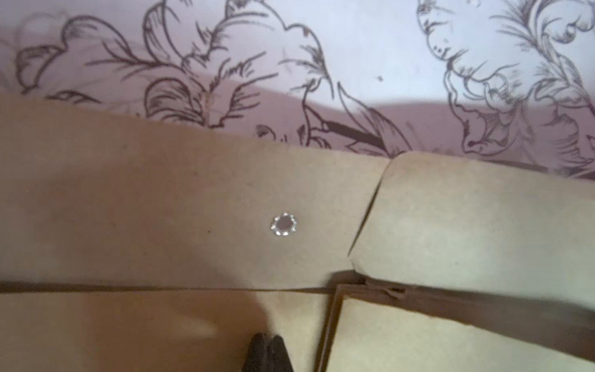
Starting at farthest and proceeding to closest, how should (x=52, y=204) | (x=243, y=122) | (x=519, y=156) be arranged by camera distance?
1. (x=519, y=156)
2. (x=243, y=122)
3. (x=52, y=204)

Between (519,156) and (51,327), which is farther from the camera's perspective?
(519,156)

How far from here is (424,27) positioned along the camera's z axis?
0.10m

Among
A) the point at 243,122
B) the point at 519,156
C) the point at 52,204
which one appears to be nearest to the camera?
the point at 52,204

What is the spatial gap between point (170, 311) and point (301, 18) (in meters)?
0.09

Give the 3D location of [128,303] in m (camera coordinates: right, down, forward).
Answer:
(-0.047, 0.031, 0.070)

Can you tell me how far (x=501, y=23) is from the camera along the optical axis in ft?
0.39

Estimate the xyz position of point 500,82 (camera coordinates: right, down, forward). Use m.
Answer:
(0.082, -0.039, 0.123)

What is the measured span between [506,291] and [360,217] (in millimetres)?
61

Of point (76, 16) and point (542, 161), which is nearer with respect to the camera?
point (76, 16)

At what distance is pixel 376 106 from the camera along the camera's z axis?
0.333ft

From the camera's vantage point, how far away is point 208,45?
0.254ft

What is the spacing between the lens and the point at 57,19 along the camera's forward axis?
0.206ft

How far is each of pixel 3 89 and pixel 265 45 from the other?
0.07 m

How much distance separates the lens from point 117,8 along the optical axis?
68 mm

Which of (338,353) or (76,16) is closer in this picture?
(76,16)

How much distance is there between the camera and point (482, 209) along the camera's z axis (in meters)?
0.09

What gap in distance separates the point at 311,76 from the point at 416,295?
7.8 centimetres

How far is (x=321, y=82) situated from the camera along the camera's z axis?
0.09m

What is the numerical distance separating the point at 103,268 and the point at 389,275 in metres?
0.09

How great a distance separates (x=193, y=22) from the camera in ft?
0.25

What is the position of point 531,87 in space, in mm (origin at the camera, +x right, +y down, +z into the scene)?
(99, -39, 130)

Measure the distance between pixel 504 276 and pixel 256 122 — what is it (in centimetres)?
9.7
